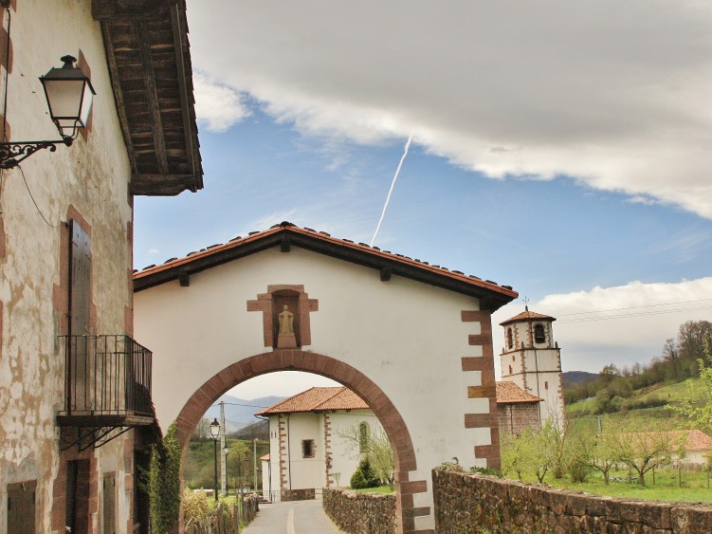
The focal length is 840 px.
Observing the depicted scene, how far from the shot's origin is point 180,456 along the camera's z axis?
13.5 m

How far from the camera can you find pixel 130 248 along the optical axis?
489 inches

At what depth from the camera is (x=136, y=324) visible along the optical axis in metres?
13.8

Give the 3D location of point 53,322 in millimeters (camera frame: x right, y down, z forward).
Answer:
(-2699, 494, 7650)

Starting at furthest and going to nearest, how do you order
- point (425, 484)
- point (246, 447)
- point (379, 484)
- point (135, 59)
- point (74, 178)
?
point (246, 447) → point (379, 484) → point (425, 484) → point (135, 59) → point (74, 178)

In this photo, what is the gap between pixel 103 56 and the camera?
34.2ft

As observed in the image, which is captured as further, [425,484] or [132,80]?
[425,484]

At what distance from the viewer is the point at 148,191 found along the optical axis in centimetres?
1312

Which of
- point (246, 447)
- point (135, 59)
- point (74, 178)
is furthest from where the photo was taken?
point (246, 447)

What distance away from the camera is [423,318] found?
14.2m

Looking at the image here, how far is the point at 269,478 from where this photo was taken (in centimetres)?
5349

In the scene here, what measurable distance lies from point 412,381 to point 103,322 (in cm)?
554

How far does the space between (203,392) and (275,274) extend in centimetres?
226

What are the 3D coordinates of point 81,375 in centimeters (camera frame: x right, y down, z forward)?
(-273, 108, 850)

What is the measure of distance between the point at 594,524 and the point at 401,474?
281 inches

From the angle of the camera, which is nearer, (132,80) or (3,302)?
(3,302)

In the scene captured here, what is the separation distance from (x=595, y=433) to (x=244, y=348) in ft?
73.8

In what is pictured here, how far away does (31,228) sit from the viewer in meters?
6.99

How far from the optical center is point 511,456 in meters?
23.0

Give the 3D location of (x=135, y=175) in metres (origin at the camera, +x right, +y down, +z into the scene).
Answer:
(-3.31, -1.36, 12.82)

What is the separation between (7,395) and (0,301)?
0.69 meters

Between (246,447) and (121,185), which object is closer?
(121,185)

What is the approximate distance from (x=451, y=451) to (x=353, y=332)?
8.41 feet
